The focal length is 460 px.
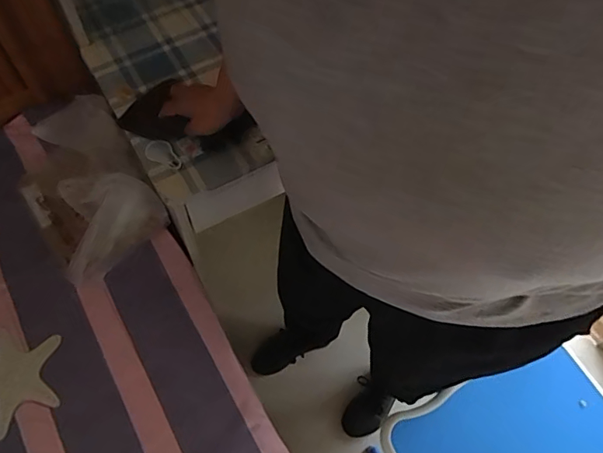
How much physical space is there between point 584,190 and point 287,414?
1069mm

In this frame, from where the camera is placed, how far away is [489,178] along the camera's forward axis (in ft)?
0.672

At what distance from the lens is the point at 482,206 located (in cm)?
21.3

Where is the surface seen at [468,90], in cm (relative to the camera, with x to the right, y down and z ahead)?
(6.7, -5.5, 19.5)

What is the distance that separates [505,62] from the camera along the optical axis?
7.14 inches

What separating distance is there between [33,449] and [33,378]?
0.365ft

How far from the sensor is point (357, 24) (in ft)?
0.694

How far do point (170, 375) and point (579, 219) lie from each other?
69.2cm

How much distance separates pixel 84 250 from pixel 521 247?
73.5 cm

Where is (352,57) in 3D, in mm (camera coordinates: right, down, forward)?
(23, -79, 222)

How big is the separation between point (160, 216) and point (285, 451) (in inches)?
18.18

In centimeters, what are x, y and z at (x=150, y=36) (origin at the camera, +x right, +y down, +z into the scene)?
(-26.3, -32.8, 78.7)

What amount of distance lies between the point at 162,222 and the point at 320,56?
688 mm

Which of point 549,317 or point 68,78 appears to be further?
point 68,78

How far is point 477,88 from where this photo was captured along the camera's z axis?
19.2 cm

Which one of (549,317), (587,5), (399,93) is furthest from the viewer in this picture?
(549,317)

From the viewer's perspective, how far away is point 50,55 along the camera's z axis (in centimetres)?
89.6

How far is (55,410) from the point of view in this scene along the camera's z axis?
27.48 inches

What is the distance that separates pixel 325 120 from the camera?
25.5cm

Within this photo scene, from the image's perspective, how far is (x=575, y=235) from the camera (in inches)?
7.89

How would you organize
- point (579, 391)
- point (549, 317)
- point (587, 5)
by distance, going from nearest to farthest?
point (587, 5) < point (549, 317) < point (579, 391)

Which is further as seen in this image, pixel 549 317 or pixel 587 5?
pixel 549 317
